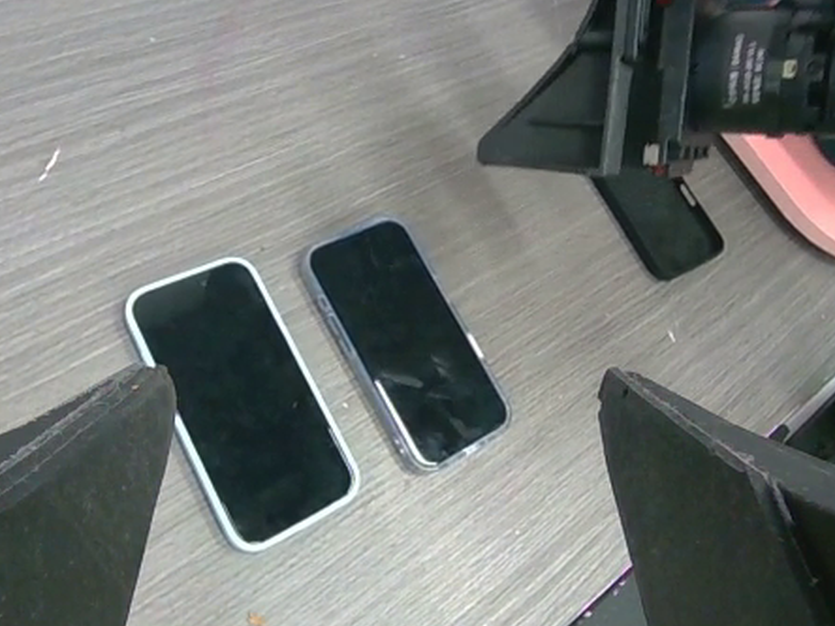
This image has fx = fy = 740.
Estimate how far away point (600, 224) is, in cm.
54.5
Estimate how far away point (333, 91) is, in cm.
50.3
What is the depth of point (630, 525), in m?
0.13
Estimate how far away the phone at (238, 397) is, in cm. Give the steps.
Actual size ≈ 15.0 cm
Edges: (177, 275), (303, 527)
Size in the image = √((303 − 177)² + (527 − 275)²) = 282 px
Depth = focal length × actual size / size in the image = 740 × 15.0 / 282 = 39.4 cm
